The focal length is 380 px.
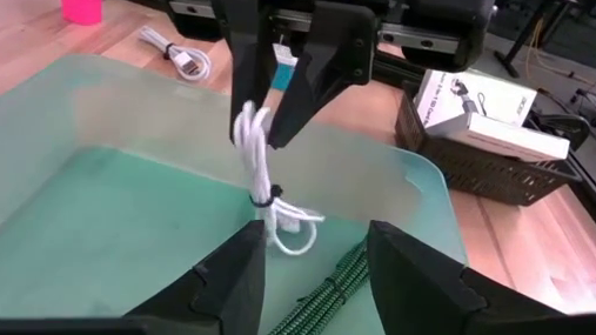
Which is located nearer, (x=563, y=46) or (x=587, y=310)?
(x=587, y=310)

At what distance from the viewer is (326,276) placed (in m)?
0.247

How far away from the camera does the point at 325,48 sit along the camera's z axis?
0.631 ft

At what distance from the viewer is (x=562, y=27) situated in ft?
12.626

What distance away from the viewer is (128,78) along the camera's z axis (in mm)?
254

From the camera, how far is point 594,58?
12.610ft

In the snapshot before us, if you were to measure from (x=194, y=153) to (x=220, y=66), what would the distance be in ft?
0.597

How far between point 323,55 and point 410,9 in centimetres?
5.0

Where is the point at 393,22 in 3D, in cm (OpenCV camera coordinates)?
(4.9, -7.5, 20.2)

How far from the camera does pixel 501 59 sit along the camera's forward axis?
3.778 m

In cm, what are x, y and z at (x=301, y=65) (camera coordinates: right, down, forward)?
(0.2, -5.1, 19.3)

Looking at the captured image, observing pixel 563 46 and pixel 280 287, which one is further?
pixel 563 46

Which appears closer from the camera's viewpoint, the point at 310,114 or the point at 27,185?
the point at 310,114

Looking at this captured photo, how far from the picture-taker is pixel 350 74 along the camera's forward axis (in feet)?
0.725

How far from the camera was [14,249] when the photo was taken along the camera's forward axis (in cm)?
19.9

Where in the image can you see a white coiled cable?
(261, 172)

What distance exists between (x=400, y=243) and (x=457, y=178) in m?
0.295

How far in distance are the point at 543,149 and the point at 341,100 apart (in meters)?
0.217
